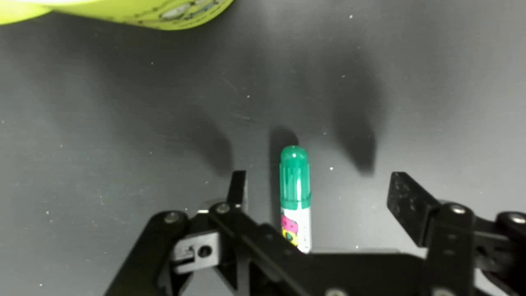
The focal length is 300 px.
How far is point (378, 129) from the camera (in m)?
0.17
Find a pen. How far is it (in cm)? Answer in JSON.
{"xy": [294, 181], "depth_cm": 16.2}
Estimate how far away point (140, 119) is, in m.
0.17
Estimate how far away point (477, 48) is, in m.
0.16
